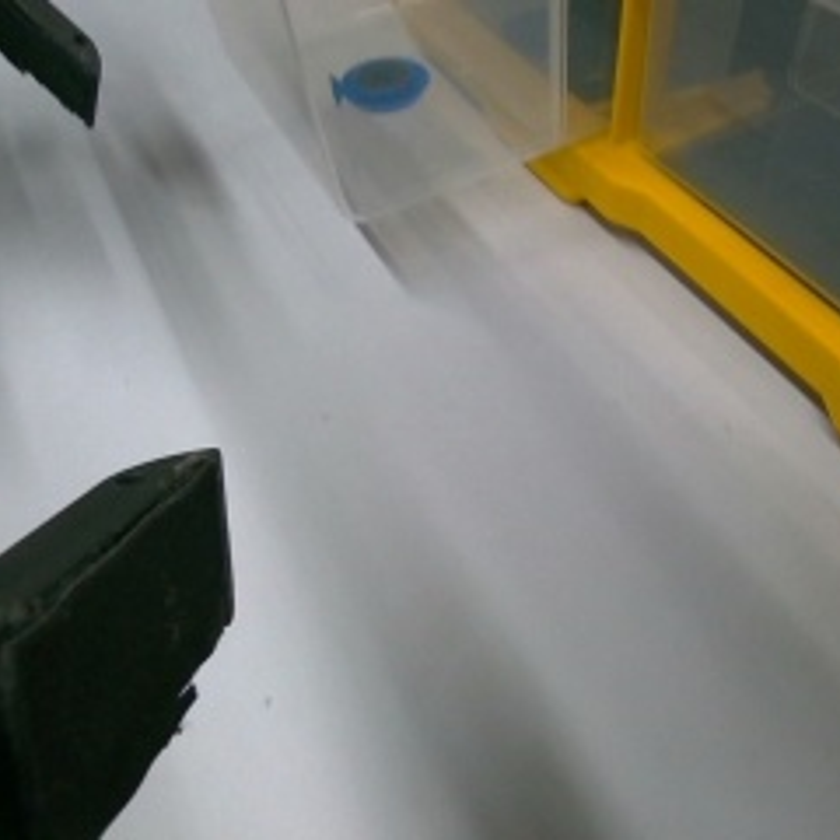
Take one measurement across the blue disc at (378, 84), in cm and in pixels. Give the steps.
Physical size: about 2.4 cm
Opposite edges: (334, 84), (428, 84)
Size in the image = 428 - 334 = 94 px
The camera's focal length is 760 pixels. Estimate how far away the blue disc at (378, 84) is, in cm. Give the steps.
Distance from the camera = focal length * physical size / size in the image = 760 * 2.4 / 94 = 19.4 cm
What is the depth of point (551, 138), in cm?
22.5
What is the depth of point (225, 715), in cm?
15.4
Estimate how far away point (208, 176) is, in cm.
26.7
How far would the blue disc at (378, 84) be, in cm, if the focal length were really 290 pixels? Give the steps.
Distance from the camera = focal length * physical size / size in the image = 290 * 2.4 / 94 = 7.4 cm
